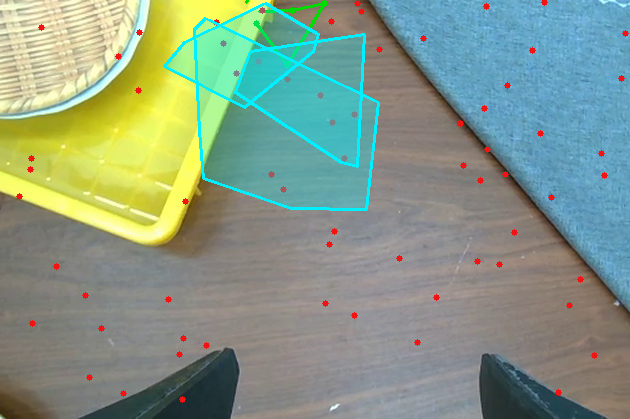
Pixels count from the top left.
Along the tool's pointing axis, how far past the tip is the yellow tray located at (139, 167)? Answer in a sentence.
Along where the gripper points, the separation between its tips and the yellow tray located at (139, 167) is 225 mm.
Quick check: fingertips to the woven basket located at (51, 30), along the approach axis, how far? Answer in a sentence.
For the fingertips to be even with the woven basket located at (51, 30), the arm must advance 260 mm.
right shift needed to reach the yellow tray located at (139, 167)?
No.
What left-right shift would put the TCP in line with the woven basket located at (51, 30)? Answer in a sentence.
Measured sideways from the fingers, the position of the woven basket located at (51, 30) is 211 mm to the left.
